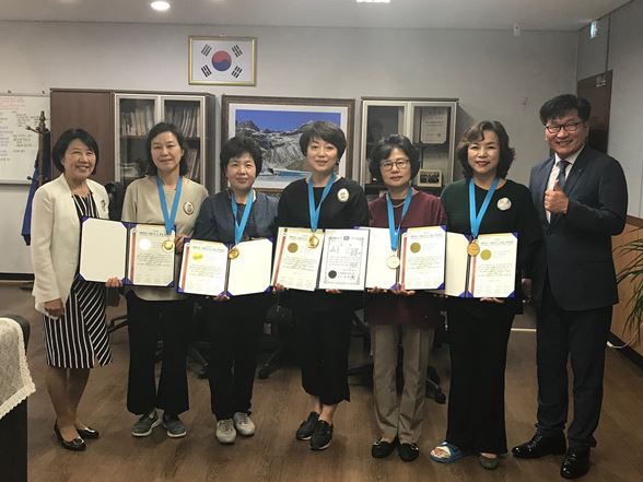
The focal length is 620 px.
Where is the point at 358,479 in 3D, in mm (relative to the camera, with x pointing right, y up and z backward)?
(153, -1000, -2592)

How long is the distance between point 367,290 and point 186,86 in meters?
4.18

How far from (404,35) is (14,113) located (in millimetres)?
3974

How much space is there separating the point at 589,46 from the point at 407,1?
6.22 feet

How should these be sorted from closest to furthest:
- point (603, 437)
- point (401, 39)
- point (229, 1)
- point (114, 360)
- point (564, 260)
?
point (564, 260)
point (603, 437)
point (114, 360)
point (229, 1)
point (401, 39)

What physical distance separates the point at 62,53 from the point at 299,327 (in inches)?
185

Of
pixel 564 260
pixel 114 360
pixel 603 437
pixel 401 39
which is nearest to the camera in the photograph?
pixel 564 260

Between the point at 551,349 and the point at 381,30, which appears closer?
the point at 551,349

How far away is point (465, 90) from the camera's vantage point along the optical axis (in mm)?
6006

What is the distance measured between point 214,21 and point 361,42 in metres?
1.42

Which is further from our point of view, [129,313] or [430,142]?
[430,142]

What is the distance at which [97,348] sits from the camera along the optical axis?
8.95 feet

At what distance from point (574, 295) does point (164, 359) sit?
5.94 ft

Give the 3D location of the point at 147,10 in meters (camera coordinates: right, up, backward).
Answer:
(-1.56, 2.06, -5.47)

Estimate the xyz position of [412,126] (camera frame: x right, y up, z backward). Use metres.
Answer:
(0.84, 1.06, -5.70)

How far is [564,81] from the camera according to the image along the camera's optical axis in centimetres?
597

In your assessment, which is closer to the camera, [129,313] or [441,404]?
[129,313]

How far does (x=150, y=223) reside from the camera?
271 cm

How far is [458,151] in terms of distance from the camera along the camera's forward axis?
8.62 feet

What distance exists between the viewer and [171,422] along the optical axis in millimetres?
2959

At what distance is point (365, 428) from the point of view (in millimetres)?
3094

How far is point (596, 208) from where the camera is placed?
2.55 metres

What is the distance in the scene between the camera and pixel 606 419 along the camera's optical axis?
10.9 feet
